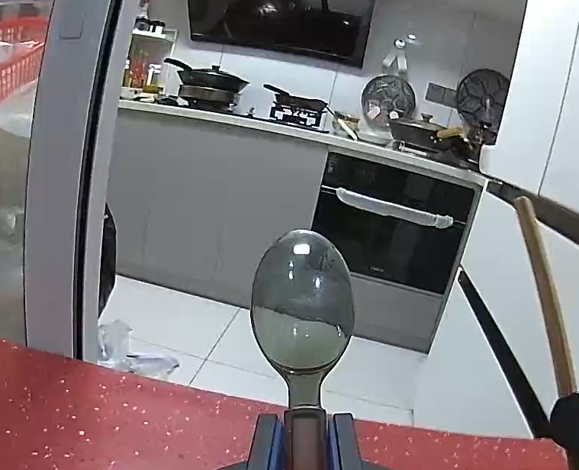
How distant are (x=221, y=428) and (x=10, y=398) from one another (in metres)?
0.212

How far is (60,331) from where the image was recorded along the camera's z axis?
1.545 ft

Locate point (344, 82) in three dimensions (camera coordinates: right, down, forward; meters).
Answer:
(0.258, -0.745, 2.201)

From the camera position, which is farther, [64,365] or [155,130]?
[155,130]

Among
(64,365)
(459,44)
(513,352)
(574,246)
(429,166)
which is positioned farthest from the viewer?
(459,44)

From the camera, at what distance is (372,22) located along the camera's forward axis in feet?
6.953

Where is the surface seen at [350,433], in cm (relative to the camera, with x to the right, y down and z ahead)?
(1.4, 4.7, 10.4)

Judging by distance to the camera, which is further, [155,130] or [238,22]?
[238,22]

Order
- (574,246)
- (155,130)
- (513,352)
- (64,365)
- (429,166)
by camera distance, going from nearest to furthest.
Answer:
(64,365) < (574,246) < (513,352) < (429,166) < (155,130)

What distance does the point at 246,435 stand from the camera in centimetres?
41.2

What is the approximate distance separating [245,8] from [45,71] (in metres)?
2.019

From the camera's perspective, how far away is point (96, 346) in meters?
0.528

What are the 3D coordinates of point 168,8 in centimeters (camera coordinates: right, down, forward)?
(-62.9, -120.7, 222.6)

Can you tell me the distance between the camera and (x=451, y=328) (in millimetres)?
1230

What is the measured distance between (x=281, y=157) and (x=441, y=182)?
0.625 m

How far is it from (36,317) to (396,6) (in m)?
2.162

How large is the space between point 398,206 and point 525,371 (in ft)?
3.659

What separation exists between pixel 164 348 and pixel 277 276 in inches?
60.69

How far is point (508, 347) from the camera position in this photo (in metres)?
0.794

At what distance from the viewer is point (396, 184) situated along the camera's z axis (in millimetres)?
1776

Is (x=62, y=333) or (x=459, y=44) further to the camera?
(x=459, y=44)

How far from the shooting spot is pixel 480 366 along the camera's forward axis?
914 mm

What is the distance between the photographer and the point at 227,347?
166.6 cm
